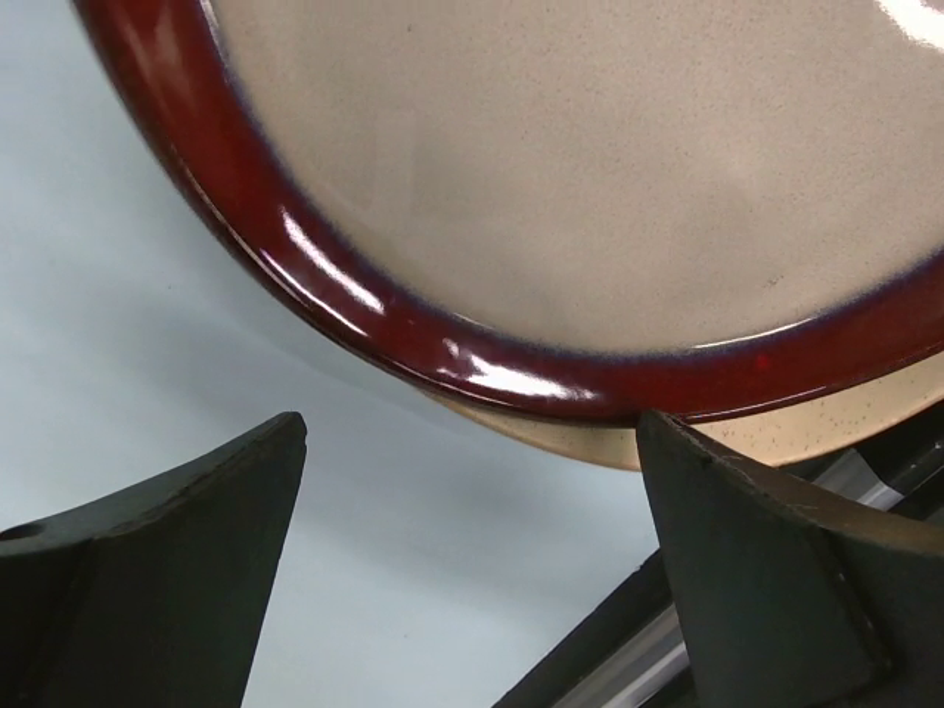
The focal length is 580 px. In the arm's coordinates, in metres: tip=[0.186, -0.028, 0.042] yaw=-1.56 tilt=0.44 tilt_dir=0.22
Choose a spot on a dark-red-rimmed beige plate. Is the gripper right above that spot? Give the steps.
Dark-red-rimmed beige plate: pixel (592, 213)
Where the gripper would land: (469, 427)
Offset right in the picture ≈ 0.028 m
Offset up in the picture ≈ 0.054 m
Picture right, in the arm's axes = (cos(yaw), sin(yaw)) = (cos(-1.56), sin(-1.56)) = (0.011, -1.000)
Picture up, in the arm's axes = (-sin(yaw), cos(yaw)) = (1.000, 0.011)
Move = offset right × picture right + offset up × picture up = 0.028 × (0.011, -1.000) + 0.054 × (1.000, 0.011) = (0.054, -0.027) m
Goal = tip + move = (0.186, -0.028) + (0.054, -0.027) = (0.240, -0.055) m
Length of the move = √(0.054² + (-0.027)²) = 0.060 m
Lined up (within 0.02 m)? 0.060 ≥ 0.02, so no
